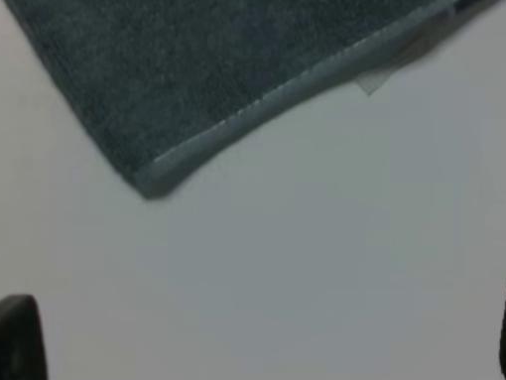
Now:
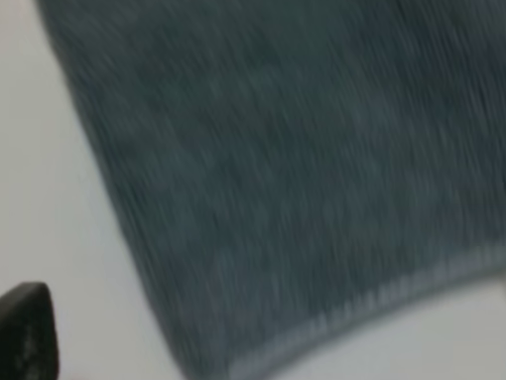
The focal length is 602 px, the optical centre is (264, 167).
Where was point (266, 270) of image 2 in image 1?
[170, 91]
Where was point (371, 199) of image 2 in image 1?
[244, 29]
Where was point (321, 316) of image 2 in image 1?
[221, 119]
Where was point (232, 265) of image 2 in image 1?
[143, 90]
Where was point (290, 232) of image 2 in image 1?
[184, 62]
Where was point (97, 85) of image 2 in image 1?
out of view
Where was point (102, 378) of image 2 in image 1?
[58, 188]
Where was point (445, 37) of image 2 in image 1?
out of view
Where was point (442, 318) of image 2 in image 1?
[321, 119]
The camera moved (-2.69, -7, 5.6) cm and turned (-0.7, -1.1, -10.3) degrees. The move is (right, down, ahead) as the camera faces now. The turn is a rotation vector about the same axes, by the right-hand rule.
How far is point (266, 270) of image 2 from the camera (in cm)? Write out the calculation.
Match in image 1: (170, 91)
Lens distortion: small
With the camera's turn undone = (170, 91) rotated by (0.7, 1.1, 10.3) degrees = (197, 69)
Parallax in y = 69 - 270 = -201 px
Pixels from centre = 69 - 167 = -98 px
Depth = (focal length * move down - pixels from centre * move ahead) / parallax = (602 * (-7) - (-98) * 5.6) / (-201) = (-4214 - (-548.8)) / (-201) = -3665.2 / (-201) = 18.2 cm
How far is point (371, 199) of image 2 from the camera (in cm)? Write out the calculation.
Match in image 1: (244, 29)
Lens distortion: small
With the camera's turn undone = (244, 29) rotated by (0.7, 1.1, 10.3) degrees = (281, 21)
Parallax in y = 21 - 199 = -178 px
Pixels from centre = 21 - 167 = -146 px
Depth = (focal length * move down - pixels from centre * move ahead) / parallax = (602 * (-7) - (-146) * 5.6) / (-178) = (-4214 - (-817.6)) / (-178) = -3396.4 / (-178) = 19.1 cm
